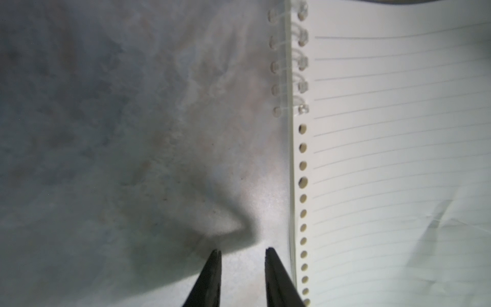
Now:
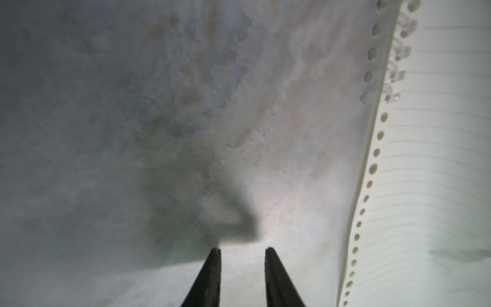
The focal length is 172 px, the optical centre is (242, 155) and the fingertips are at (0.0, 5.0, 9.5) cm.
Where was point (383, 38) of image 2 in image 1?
[282, 49]
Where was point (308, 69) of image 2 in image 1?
[205, 90]
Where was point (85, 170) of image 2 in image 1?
out of view
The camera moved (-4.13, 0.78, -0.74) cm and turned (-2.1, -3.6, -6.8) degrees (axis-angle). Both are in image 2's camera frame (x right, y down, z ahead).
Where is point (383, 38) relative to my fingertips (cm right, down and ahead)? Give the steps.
Same point in image 1: (282, 49)
Lens distortion: small
Without the rotation = (282, 49) rotated by (2.1, 3.6, 6.8) degrees = (308, 44)
Parallax in x = 308 - 383 = -75 px
Pixels from centre = 308 - 242 = 66 px
Depth = (focal length · move right - pixels from centre · move ahead) / parallax = (172 · (-4.13) - 66 · (-0.74)) / (-75) = (-710.36 - (-48.84)) / (-75) = -661.52 / (-75) = 8.8 cm
Right of the camera ≈ 7.2 cm
Down from the camera ≈ -5.6 cm
Offset = (right, down, depth) - fingertips = (7.2, -5.6, 8.8) - (0.0, 5.0, 9.5) = (7.2, -10.6, -0.7) cm
Between the fingers? no
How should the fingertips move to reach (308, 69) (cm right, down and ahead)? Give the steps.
Same point in image 1: (205, 90)
Lens distortion: small
Without the rotation = (205, 90) rotated by (2.1, 3.6, 6.8) degrees = (224, 80)
Parallax in x = 224 - 308 = -84 px
Pixels from centre = 224 - 242 = -18 px
Depth = (focal length · move right - pixels from centre · move ahead) / parallax = (172 · (-4.13) - (-18) · (-0.74)) / (-84) = (-710.36 - 13.32) / (-84) = -723.68 / (-84) = 8.6 cm
Right of the camera ≈ 3.3 cm
Down from the camera ≈ -4.0 cm
Offset = (right, down, depth) - fingertips = (3.3, -4.0, 8.6) - (0.0, 5.0, 9.5) = (3.3, -9.0, -0.9) cm
Between the fingers? no
